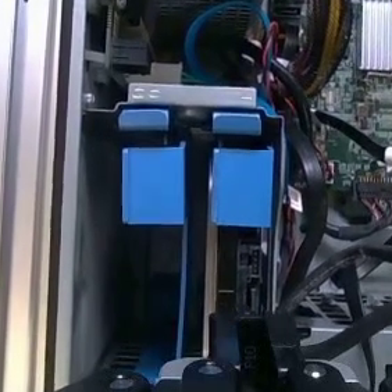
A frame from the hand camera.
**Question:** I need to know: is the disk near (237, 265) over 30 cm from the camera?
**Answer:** No.

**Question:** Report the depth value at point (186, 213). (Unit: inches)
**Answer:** 7.7 in.

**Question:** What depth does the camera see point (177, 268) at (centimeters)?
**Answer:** 33.3 cm.

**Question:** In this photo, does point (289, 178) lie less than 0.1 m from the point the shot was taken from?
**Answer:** No.

